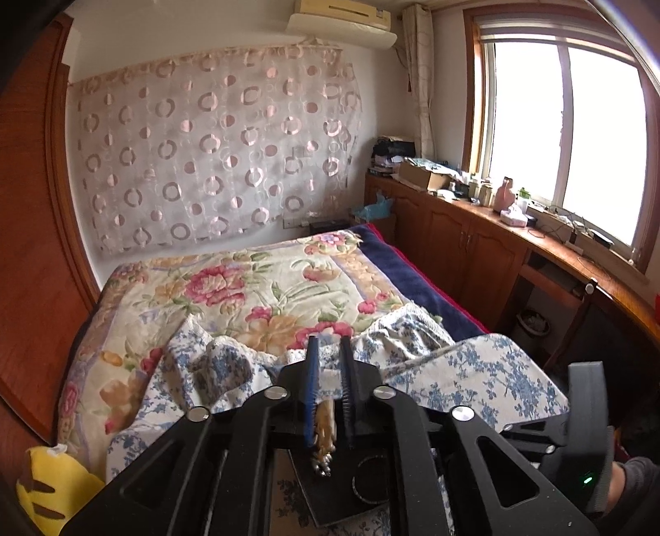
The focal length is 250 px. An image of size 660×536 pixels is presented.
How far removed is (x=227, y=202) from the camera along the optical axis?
173.7cm

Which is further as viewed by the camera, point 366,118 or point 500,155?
point 366,118

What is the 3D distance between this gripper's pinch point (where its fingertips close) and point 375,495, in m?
0.197

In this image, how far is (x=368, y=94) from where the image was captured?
5.535 ft

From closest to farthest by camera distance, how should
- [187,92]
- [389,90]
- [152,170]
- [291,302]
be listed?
[291,302]
[187,92]
[152,170]
[389,90]

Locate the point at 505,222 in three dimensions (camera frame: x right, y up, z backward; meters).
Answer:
(0.958, 0.316, -1.112)

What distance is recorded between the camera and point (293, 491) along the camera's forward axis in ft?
0.647

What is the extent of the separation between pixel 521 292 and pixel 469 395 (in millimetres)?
1264

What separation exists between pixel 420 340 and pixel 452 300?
12.02 inches

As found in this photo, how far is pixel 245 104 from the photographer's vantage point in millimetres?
1402

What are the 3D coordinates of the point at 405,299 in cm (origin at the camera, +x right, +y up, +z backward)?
(29.2, -7.1, -94.9)

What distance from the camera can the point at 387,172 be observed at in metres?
1.914

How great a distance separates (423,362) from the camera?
15.38 inches

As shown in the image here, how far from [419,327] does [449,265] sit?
2.895ft

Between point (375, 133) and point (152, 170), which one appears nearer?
point (152, 170)

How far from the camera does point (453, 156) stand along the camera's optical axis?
64.72 inches

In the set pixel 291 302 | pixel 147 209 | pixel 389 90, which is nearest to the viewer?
pixel 291 302

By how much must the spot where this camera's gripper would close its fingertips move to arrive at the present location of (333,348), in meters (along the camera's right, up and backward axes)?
(0.012, -0.161, -0.590)

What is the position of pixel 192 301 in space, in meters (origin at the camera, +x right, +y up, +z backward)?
(-0.538, -0.080, -0.894)

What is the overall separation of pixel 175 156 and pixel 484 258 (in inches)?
81.82

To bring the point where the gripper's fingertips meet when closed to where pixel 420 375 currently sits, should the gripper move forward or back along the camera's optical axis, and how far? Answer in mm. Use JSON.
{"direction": "forward", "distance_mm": 203}

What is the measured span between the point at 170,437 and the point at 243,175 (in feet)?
6.313

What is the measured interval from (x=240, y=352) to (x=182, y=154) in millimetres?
1560

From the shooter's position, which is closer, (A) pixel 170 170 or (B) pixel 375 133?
(A) pixel 170 170

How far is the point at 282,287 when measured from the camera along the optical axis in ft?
3.289

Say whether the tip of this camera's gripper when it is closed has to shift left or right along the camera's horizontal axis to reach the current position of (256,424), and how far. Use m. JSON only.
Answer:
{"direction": "left", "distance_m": 0.019}

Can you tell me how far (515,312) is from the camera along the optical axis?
1.265 meters
